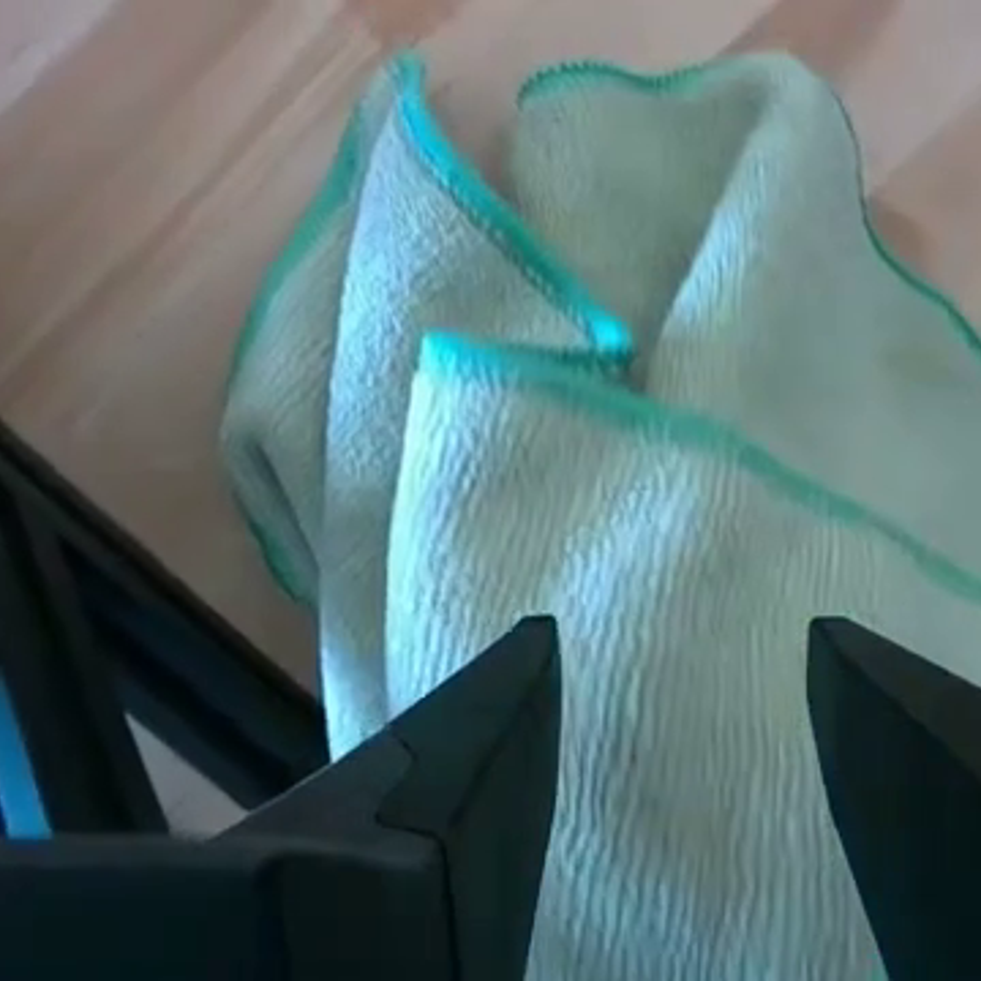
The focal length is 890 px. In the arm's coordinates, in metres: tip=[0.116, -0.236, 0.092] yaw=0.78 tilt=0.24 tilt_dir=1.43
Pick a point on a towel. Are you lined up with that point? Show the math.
Towel: at (688, 478)
Going straight down, the gripper lands at: (620, 564)
Error right in the image ≈ 0.013 m
Error up in the image ≈ 0.014 m
Image right, in the arm's axes = (cos(yaw), sin(yaw)) = (cos(0.78), sin(0.78)) = (0.711, 0.703)
Image up, in the arm's axes = (-sin(yaw), cos(yaw)) = (-0.703, 0.711)
Move = error right · image right + error up · image up = 0.013 · (0.711, 0.703) + 0.014 · (-0.703, 0.711) = (-0.001, 0.019) m
Target = tip + move = (0.116, -0.236) + (-0.001, 0.019) = (0.115, -0.217) m
Length of the move = √((-0.001)² + 0.019²) = 0.019 m
Lined up (within 0.02 m)? 0.019 < 0.02, so yes
